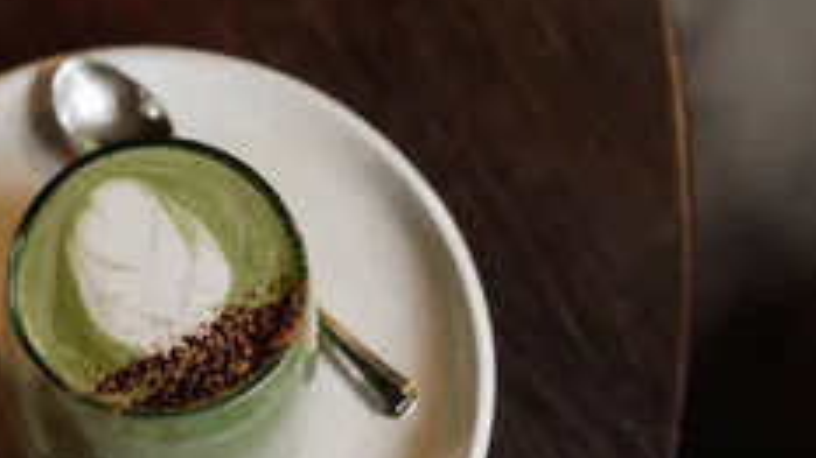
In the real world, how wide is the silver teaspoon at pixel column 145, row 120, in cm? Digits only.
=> 2.5
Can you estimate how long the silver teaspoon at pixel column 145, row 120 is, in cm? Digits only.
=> 12.9
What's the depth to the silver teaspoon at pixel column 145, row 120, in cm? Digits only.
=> 82.3
